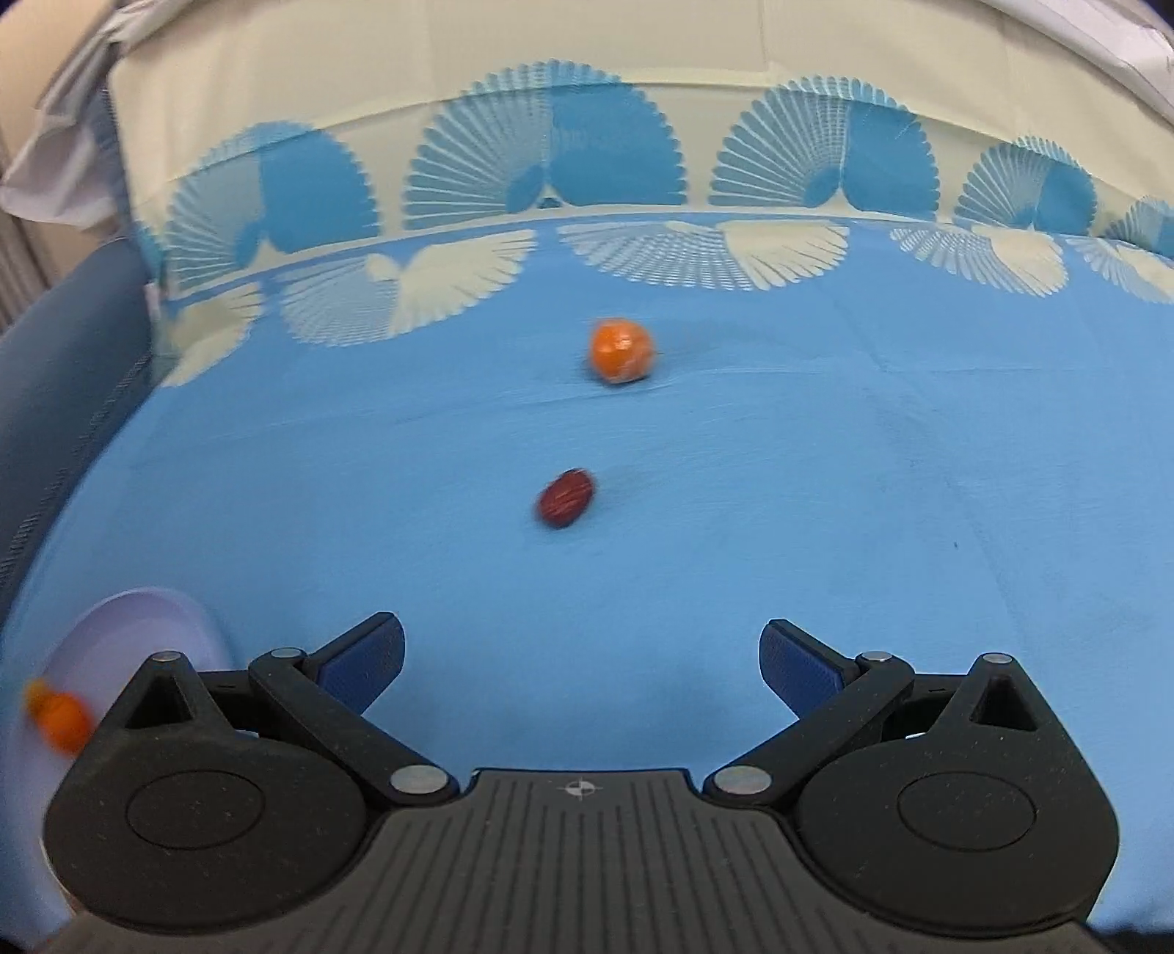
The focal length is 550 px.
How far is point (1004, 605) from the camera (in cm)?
19.9
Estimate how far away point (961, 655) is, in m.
0.19
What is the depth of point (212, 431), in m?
0.37
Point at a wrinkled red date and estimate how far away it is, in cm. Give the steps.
Location: (564, 501)
Endpoints: (543, 521), (589, 475)
Apparent size = sqrt((589 - 543)**2 + (521 - 475)**2) = 65 px
True size ~ 3.1 cm
Depth = focal length * true size / apparent size = 550 * 3.1 / 65 = 26.2 cm
